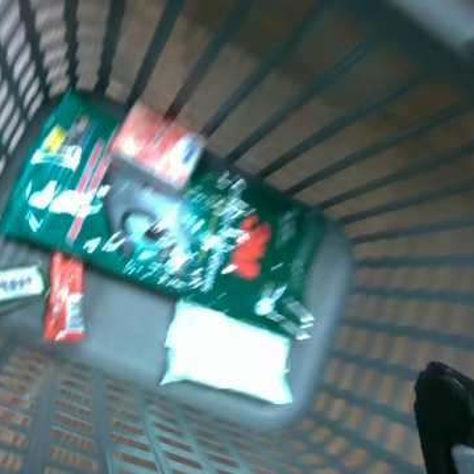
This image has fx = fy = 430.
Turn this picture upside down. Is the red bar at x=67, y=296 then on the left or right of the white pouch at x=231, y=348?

right

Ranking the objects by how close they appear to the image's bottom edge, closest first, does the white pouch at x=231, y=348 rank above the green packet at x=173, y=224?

yes

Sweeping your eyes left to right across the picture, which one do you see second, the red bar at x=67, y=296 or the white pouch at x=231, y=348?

the white pouch

